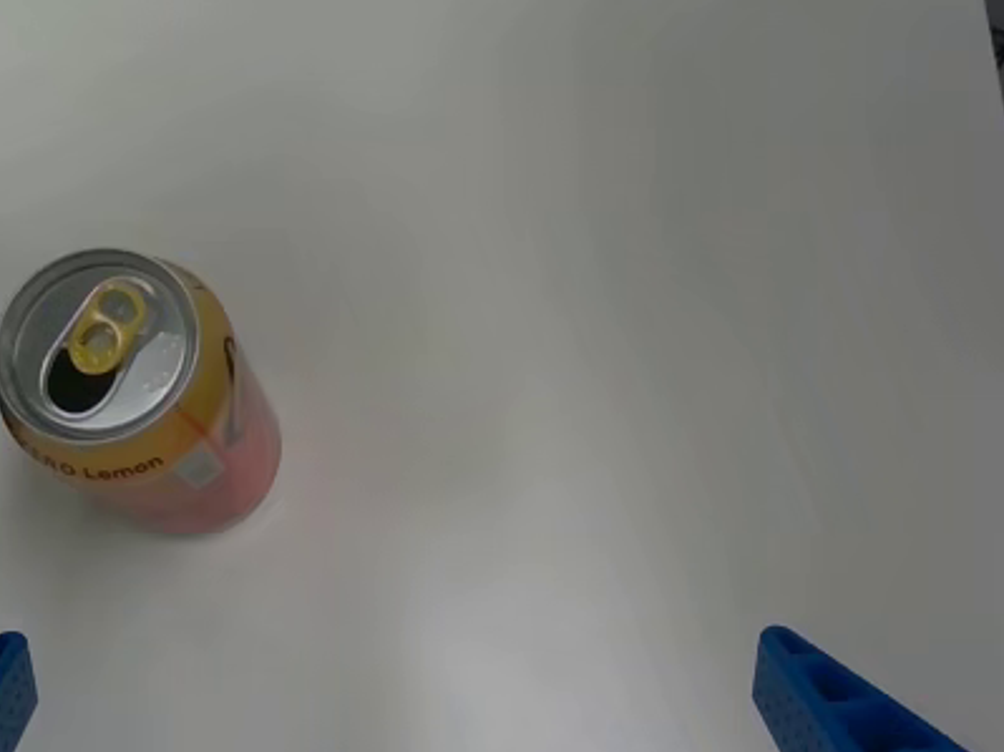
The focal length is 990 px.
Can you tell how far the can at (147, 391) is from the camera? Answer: 251 mm
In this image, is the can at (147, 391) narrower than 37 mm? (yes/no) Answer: no
